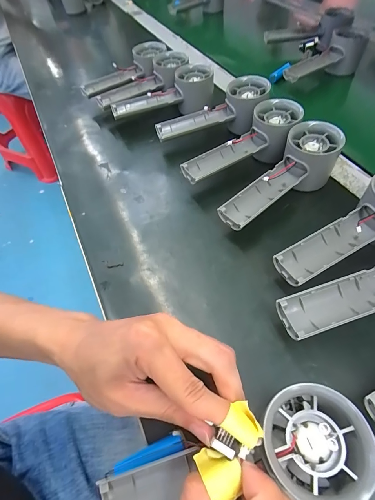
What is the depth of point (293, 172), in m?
0.281
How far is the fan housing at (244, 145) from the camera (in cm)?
34.2
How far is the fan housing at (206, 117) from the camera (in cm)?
39.1
